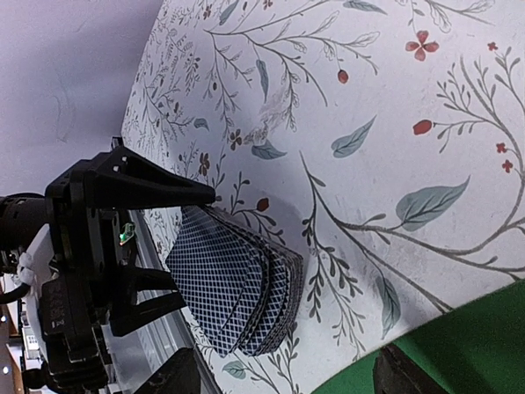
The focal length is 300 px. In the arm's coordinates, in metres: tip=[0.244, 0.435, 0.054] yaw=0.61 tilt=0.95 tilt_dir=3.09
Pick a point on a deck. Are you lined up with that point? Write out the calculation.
Deck: at (233, 281)
Where the gripper would land if lowered straight down: (359, 330)
Offset right in the picture ~ -0.056 m
Offset up in the picture ~ 0.021 m
Picture right, in the arm's axes = (cos(yaw), sin(yaw)) = (cos(0.61), sin(0.61)) = (0.820, 0.573)
Picture up, in the arm's axes = (-sin(yaw), cos(yaw)) = (-0.573, 0.820)
Move = offset right * picture right + offset up * picture up = -0.056 * (0.820, 0.573) + 0.021 * (-0.573, 0.820) = (-0.058, -0.015) m
Target = tip + move = (0.244, 0.435) + (-0.058, -0.015) = (0.186, 0.420) m
Length of the move = sqrt((-0.058)**2 + (-0.015)**2) = 0.060 m
Lined up (within 0.02 m)? 0.060 >= 0.02, so no
